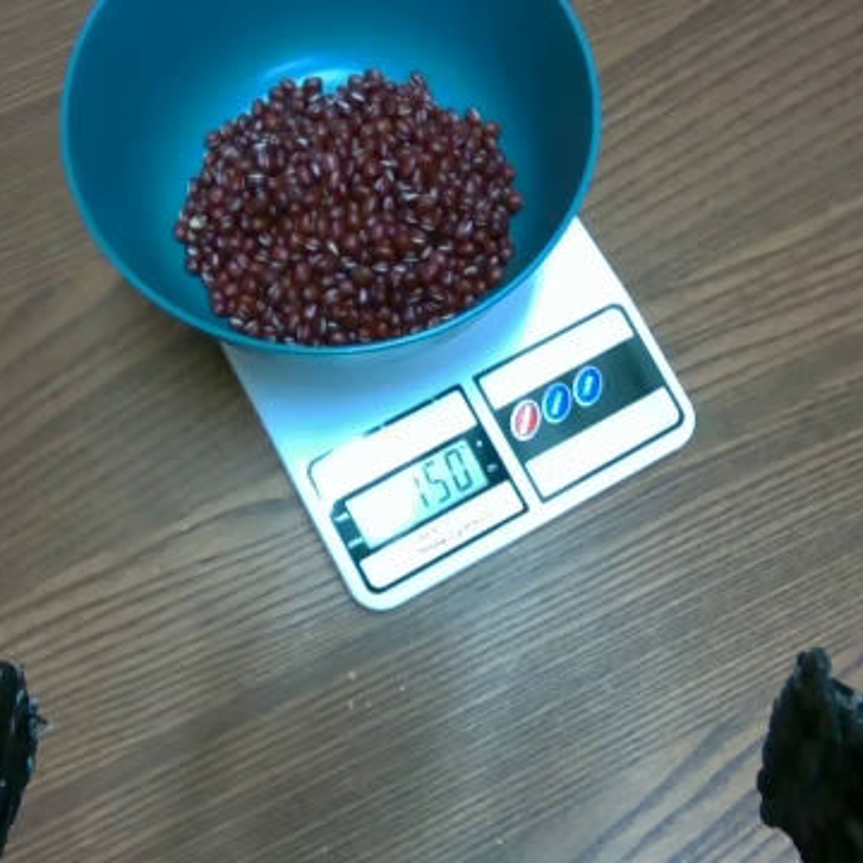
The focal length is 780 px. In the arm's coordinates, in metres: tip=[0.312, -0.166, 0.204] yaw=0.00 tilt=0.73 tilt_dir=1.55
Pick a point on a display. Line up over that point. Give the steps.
Display: pixel (423, 483)
Spot straight below the gripper: (396, 671)
Error right in the picture: about 0.009 m
Error up in the picture: about 0.070 m
Picture right, in the arm's axes = (cos(yaw), sin(yaw)) = (cos(0.00), sin(0.00)) = (1.000, 0.000)
Picture up, in the arm's axes = (-sin(yaw), cos(yaw)) = (0.000, 1.000)
Move = error right * picture right + error up * picture up = 0.009 * (1.000, 0.000) + 0.070 * (0.000, 1.000) = (0.009, 0.070) m
Goal = tip + move = (0.312, -0.166) + (0.009, 0.070) = (0.321, -0.096) m
Distance to move = sqrt(0.009^2 + 0.070^2) = 0.071 m
Already lined up (within 0.02 m)? 0.071 >= 0.02, so no
